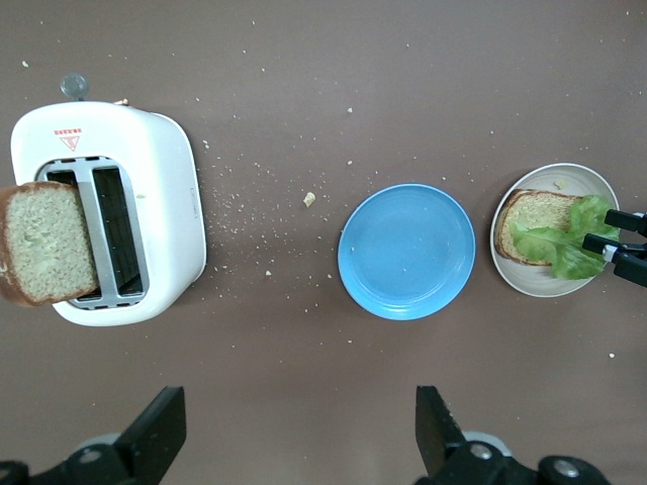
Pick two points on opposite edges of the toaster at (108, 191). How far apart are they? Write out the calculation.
Actual size ≈ 21.7 cm
Edges: (90, 101), (135, 323)
Size in pixels = √((135 - 90)² + (323 - 101)²) = 227 px
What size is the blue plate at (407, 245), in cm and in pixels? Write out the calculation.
Actual size ≈ 19.7 cm
Edges: (406, 184), (406, 319)
Size in pixels = 319 - 184 = 135 px
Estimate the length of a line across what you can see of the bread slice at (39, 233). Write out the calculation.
Actual size ≈ 10.2 cm
Edges: (31, 183), (51, 302)
Size in pixels = √((51 - 31)² + (302 - 183)²) = 121 px
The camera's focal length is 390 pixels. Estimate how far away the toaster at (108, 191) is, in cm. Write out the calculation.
Depth = focal length · actual size / size in pixels = 390 · 21.7 / 227 = 37.3 cm
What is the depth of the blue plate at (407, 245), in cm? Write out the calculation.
Depth = focal length · actual size / size in pixels = 390 · 19.7 / 135 = 56.9 cm
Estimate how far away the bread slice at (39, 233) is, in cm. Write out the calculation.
Depth = focal length · actual size / size in pixels = 390 · 10.2 / 121 = 32.9 cm
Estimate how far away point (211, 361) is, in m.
0.59
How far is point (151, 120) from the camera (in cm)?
40.6
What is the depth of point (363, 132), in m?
0.54
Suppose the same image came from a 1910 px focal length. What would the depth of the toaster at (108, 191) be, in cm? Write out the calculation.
Depth = focal length · actual size / size in pixels = 1910 · 21.7 / 227 = 182.6 cm
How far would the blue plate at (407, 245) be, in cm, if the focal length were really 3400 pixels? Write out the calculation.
Depth = focal length · actual size / size in pixels = 3400 · 19.7 / 135 = 496.1 cm
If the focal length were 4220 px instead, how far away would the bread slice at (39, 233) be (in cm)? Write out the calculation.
Depth = focal length · actual size / size in pixels = 4220 · 10.2 / 121 = 355.7 cm
